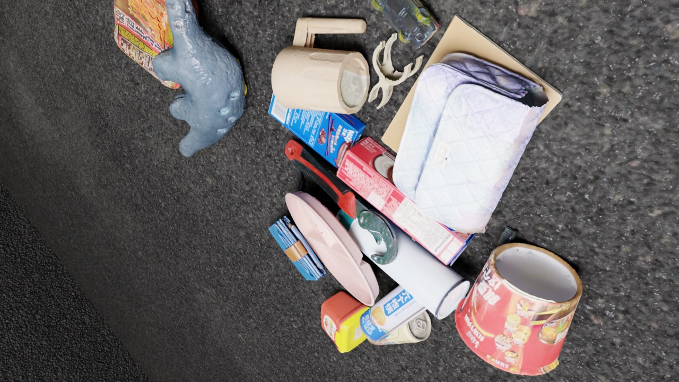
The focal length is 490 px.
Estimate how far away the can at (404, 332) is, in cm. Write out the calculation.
Opposite edges: (372, 343), (429, 317)
True size parallel to the image plane: about 11.0 cm
Apparent size = sqrt((429 - 372)^2 + (343 - 317)^2) = 63 px
Distance = focal length * true size / apparent size = 490 * 11.0 / 63 = 85.6 cm
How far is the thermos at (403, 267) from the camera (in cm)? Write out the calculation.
Opposite edges: (339, 211), (459, 303)
True size parallel to the image plane: about 22.4 cm
Apparent size = sqrt((459 - 339)^2 + (303 - 211)^2) = 151 px
Distance = focal length * true size / apparent size = 490 * 22.4 / 151 = 72.7 cm
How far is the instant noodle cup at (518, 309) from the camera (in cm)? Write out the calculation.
Opposite edges: (538, 247), (498, 369)
True size parallel to the image plane: about 15.9 cm
Apparent size = sqrt((538 - 498)^2 + (369 - 247)^2) = 128 px
Distance = focal length * true size / apparent size = 490 * 15.9 / 128 = 60.9 cm
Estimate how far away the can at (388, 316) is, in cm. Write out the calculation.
Opposite edges: (362, 331), (413, 297)
True size parallel to the image plane: about 9.6 cm
Apparent size = sqrt((413 - 362)^2 + (331 - 297)^2) = 61 px
Distance = focal length * true size / apparent size = 490 * 9.6 / 61 = 77.1 cm
